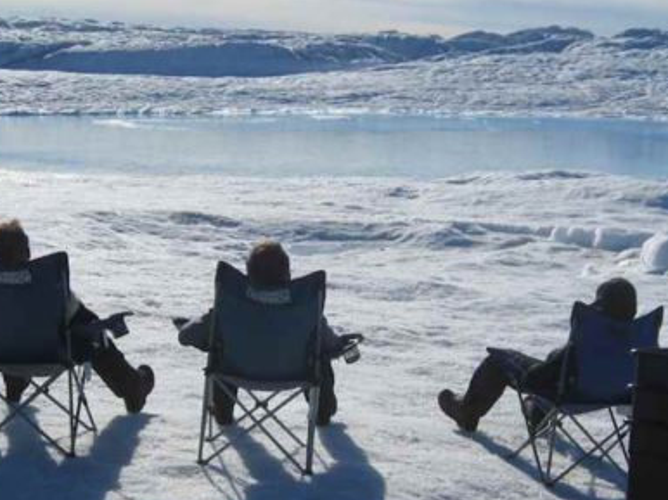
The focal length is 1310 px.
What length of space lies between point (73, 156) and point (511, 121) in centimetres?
2658

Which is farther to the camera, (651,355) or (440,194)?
(440,194)

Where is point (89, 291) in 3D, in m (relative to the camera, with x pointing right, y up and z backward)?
(-1.82, -0.31, -9.74)

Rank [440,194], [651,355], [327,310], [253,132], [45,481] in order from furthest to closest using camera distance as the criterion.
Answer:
[253,132]
[440,194]
[327,310]
[45,481]
[651,355]

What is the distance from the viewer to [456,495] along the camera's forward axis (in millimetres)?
5198

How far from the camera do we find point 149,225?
1480cm

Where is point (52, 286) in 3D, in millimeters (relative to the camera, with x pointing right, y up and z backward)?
(-1140, -148, -5311)

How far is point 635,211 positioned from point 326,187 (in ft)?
19.2

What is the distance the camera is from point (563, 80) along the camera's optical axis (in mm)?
72261

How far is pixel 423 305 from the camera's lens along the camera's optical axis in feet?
33.4

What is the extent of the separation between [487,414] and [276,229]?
9.02 metres

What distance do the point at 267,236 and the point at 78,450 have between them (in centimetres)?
936

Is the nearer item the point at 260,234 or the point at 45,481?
the point at 45,481

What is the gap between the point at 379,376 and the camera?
24.7 ft

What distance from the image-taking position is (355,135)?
44.5 m

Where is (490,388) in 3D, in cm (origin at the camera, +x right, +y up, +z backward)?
(73, -65, -611)

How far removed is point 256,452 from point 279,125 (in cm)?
4386

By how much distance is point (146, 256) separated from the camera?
12117 millimetres

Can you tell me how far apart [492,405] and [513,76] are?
69258mm

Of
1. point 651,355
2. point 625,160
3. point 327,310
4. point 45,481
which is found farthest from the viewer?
point 625,160

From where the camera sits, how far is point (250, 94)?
210 ft

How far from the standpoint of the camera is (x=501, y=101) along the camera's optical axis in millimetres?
63918

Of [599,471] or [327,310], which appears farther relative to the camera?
[327,310]
